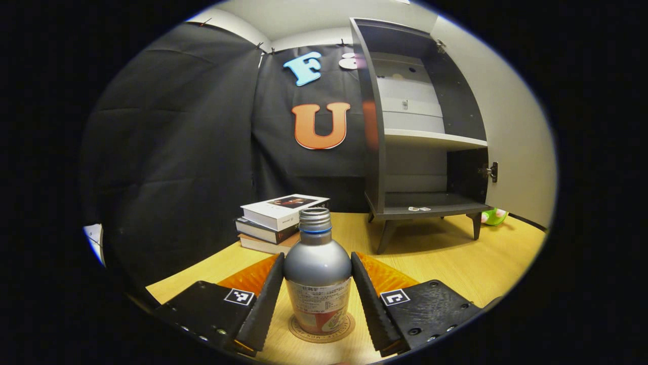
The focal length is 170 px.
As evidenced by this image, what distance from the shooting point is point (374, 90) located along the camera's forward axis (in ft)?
0.928

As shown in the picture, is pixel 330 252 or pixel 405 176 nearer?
pixel 330 252

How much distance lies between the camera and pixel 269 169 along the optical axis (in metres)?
0.834

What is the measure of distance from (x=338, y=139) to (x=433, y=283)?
0.758m

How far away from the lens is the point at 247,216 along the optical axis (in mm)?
415

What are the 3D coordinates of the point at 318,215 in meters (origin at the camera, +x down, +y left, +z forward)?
(0.025, 0.002, 0.114)

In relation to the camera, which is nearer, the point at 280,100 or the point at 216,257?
the point at 216,257

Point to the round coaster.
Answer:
[323,337]

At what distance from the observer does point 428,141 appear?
1.104 feet

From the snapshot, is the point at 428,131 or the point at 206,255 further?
the point at 206,255

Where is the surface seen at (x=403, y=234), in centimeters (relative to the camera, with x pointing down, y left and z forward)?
(17.9, -25.9, 44.2)

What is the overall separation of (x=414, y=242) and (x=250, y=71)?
1.226m

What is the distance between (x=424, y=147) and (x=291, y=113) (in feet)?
2.241

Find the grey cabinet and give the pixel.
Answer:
[425, 132]

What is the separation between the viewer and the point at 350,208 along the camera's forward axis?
0.760 m

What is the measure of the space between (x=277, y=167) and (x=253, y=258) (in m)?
0.568

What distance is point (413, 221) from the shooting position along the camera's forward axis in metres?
0.535

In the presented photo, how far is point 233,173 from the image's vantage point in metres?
0.713

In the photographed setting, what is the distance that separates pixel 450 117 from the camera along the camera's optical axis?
42.7 cm

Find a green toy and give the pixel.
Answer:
[493,217]

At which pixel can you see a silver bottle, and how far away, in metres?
(317,274), 0.100 metres
